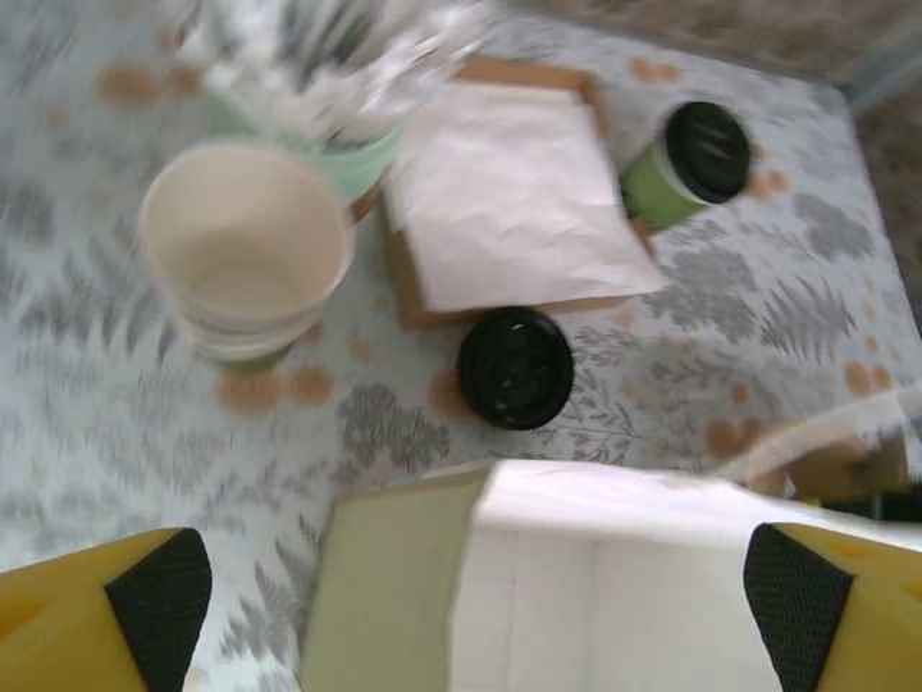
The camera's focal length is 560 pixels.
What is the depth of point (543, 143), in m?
0.476
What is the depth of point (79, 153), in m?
0.377
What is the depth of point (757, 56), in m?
0.730
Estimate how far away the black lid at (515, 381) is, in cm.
41.0
